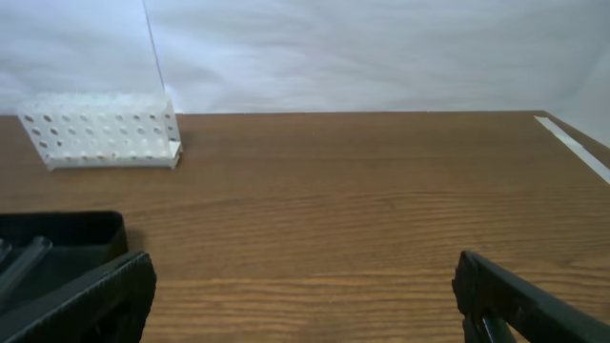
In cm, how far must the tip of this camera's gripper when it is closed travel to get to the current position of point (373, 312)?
21.0

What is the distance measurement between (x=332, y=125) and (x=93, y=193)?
0.388 m

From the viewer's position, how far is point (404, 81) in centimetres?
60.2

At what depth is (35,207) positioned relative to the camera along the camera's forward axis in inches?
14.72

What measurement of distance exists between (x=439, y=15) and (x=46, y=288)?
0.657 m

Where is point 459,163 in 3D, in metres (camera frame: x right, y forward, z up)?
(0.242, 0.485, 0.018)

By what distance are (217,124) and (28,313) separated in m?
0.531

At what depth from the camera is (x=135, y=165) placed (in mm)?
445

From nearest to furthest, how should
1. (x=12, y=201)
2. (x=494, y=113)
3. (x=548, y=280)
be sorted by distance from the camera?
1. (x=548, y=280)
2. (x=12, y=201)
3. (x=494, y=113)

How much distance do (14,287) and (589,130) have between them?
0.927 m

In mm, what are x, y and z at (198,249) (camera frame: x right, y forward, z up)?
(-112, 328, -79)

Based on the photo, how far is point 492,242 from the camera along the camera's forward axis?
349 millimetres

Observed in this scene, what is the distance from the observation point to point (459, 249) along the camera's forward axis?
1.115ft

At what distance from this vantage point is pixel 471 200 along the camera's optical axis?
0.411 m

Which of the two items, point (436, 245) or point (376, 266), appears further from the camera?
point (436, 245)

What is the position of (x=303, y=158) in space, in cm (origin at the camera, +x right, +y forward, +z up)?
(-0.3, 48.1, 2.5)

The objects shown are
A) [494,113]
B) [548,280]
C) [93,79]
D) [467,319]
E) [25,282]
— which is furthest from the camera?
[494,113]

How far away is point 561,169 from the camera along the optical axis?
0.481 m

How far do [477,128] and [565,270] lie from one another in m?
0.330

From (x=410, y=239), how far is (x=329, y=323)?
0.458 feet

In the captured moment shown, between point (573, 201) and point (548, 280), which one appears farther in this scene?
point (573, 201)

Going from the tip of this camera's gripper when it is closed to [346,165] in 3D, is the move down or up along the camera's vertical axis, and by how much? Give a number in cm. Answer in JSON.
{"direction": "up", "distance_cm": 4.3}

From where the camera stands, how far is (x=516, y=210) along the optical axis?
0.397 metres

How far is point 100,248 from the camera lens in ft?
1.052

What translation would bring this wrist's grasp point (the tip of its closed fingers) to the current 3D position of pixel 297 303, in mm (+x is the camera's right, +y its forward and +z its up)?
(-7, 183, -88)

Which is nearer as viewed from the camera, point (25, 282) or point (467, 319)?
point (467, 319)

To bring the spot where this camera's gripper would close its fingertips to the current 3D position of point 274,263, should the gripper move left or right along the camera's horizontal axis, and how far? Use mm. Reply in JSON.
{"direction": "left", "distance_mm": 32}
